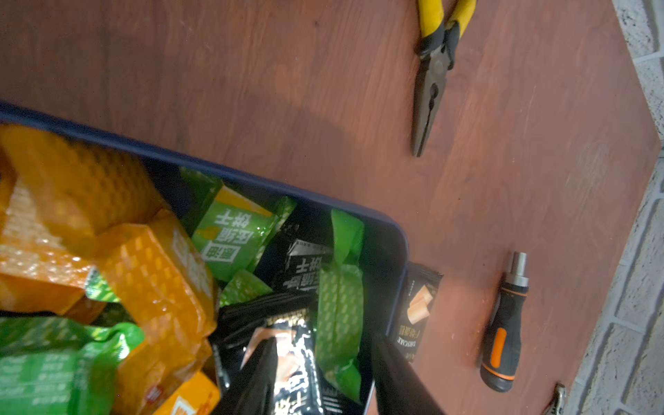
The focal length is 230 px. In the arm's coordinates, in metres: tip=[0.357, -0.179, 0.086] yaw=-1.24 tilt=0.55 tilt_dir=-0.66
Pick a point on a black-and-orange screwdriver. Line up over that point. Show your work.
Black-and-orange screwdriver: pixel (503, 324)
Spot straight below the gripper: (303, 307)
Error right in the image ≈ 0.257 m
Error up in the image ≈ -0.104 m
Image right, in the arm's axes = (cos(yaw), sin(yaw)) = (cos(-1.24), sin(-1.24)) = (0.325, -0.946)
Image up, in the arm's axes = (-sin(yaw), cos(yaw)) = (0.946, 0.325)
Move = error right × image right + error up × image up = 0.257 × (0.325, -0.946) + (-0.104) × (0.946, 0.325) = (-0.015, -0.277) m
Goal = tip + move = (0.357, -0.179) + (-0.015, -0.277) = (0.342, -0.456) m
Length of the move = √((-0.015)² + (-0.277)²) = 0.277 m
Lined up already (within 0.02 m)? 0.277 ≥ 0.02, so no
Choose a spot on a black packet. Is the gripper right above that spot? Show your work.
Black packet: pixel (291, 359)
Spot straight below the gripper: (303, 307)
Error right in the image ≈ -0.008 m
Error up in the image ≈ -0.021 m
Image right, in the arm's axes = (cos(yaw), sin(yaw)) = (cos(-1.24), sin(-1.24)) = (0.325, -0.946)
Image up, in the arm's axes = (-sin(yaw), cos(yaw)) = (0.946, 0.325)
Move = error right × image right + error up × image up = -0.008 × (0.325, -0.946) + (-0.021) × (0.946, 0.325) = (-0.022, 0.001) m
Goal = tip + move = (0.357, -0.179) + (-0.022, 0.001) = (0.335, -0.178) m
Length of the move = √((-0.022)² + 0.001²) = 0.022 m
Lined up (within 0.02 m)? 0.022 ≥ 0.02, so no
